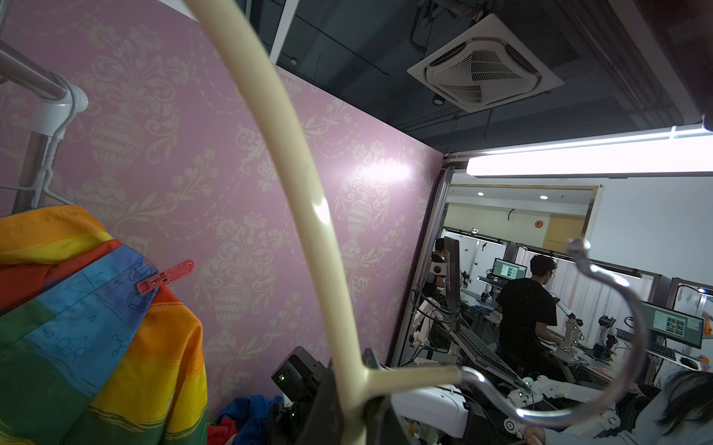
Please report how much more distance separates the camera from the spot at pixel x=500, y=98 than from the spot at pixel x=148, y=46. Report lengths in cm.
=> About 193.4 centimetres
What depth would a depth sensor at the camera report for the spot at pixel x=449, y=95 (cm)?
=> About 263.4 centimetres
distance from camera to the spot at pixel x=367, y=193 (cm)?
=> About 73.8 centimetres
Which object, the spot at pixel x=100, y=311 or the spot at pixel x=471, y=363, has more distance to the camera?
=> The spot at pixel x=471, y=363
